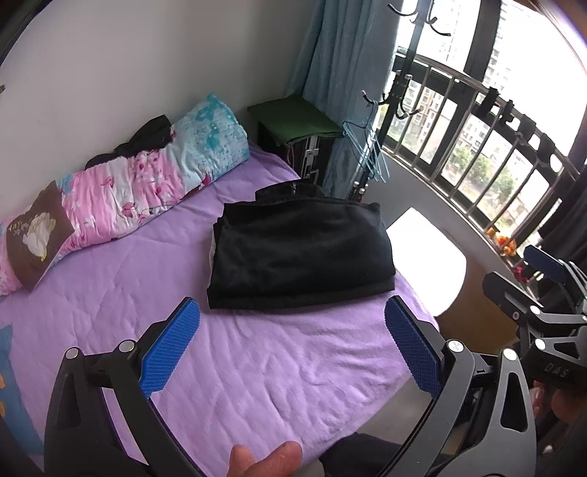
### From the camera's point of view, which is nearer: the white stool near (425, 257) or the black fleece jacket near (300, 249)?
the black fleece jacket

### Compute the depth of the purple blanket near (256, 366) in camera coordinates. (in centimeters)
55.1 centimeters

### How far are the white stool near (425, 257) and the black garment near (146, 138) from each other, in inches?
53.1 inches

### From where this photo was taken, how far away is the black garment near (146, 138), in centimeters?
83.7 centimeters

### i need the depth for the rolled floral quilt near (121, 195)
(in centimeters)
73.3 centimeters

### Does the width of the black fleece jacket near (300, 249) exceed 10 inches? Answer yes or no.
yes

